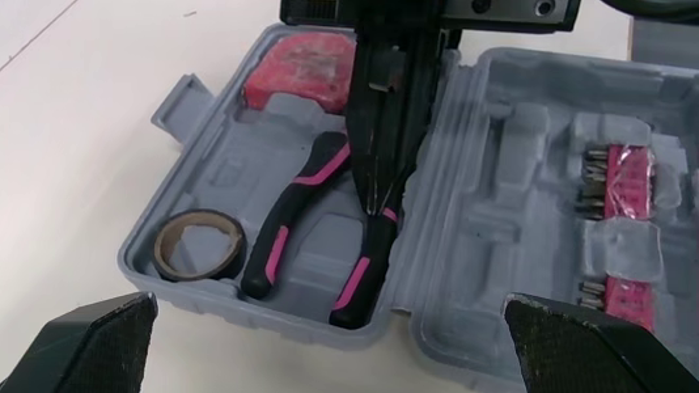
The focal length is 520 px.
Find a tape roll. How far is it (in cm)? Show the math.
Position in the image: (170, 233)
Endpoints: (155, 245), (245, 245)
Apparent size = 245 − 155 = 90 px
True size ≈ 4.2 cm
Depth = focal length × true size / apparent size = 520 × 4.2 / 90 = 24.3 cm
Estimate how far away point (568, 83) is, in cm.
27.4
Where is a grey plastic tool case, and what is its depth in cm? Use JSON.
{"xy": [494, 229], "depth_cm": 23.1}
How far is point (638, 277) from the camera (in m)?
0.202
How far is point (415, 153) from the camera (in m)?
0.231
